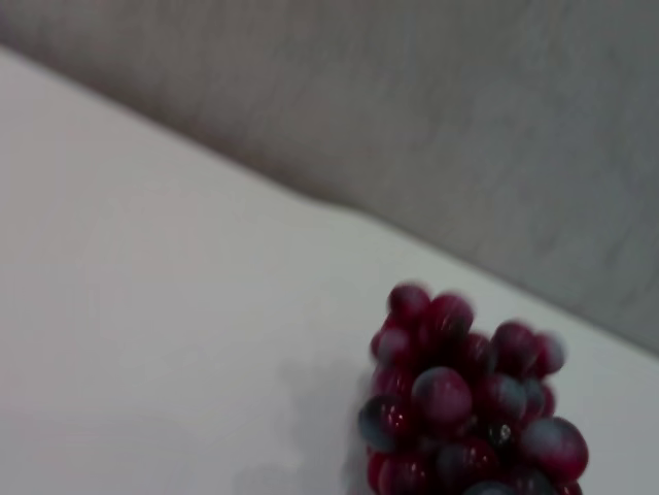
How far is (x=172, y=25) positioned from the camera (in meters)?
0.476

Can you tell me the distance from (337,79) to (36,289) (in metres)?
0.255

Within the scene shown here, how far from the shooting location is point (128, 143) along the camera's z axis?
0.456 m

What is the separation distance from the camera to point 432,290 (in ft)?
1.436

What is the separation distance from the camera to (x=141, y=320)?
300 mm

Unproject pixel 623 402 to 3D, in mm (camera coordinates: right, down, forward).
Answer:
(184, 99, 404)

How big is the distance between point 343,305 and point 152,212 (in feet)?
0.431

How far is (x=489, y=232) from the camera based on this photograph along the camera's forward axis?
0.458m

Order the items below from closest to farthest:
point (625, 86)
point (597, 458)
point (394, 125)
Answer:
1. point (597, 458)
2. point (625, 86)
3. point (394, 125)

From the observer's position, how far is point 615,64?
1.288 feet

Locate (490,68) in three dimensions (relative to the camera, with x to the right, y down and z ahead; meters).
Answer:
(0.102, -0.120, 0.416)

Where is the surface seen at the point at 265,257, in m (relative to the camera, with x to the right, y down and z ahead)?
(-0.045, 0.005, 0.392)

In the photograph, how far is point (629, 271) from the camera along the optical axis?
1.433 ft

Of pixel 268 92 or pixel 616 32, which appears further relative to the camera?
pixel 268 92

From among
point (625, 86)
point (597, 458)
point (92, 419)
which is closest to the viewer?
point (92, 419)

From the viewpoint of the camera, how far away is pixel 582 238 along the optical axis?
0.439 m

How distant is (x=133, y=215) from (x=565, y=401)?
0.284 m

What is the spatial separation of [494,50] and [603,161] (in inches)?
4.05

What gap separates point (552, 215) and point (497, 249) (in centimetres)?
4.6

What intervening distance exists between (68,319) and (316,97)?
25.3 centimetres

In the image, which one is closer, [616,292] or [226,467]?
[226,467]

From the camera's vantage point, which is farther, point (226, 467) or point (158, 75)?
point (158, 75)

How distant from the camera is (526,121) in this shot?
1.382 feet
